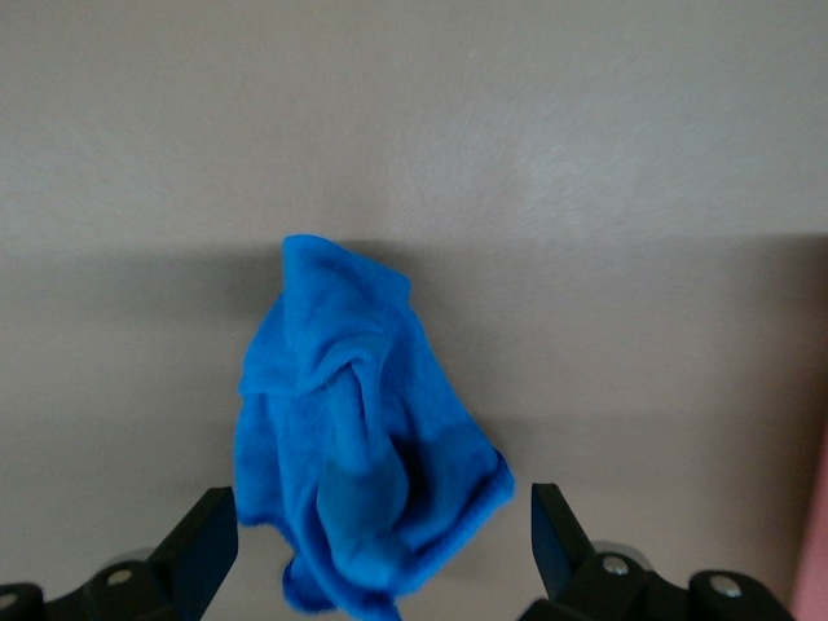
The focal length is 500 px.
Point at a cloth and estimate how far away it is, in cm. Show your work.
Position in the image: (364, 458)
Edge pixels: (273, 307), (422, 584)
Size in the image = sqrt((422 - 273)^2 + (584 - 307)^2) = 315 px
Physical size: about 10.7 cm
Distance from the camera = focal length * physical size / size in the image = 500 * 10.7 / 315 = 17.0 cm
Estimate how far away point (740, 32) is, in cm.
17.9
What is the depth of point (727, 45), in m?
0.180
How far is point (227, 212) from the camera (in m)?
0.196
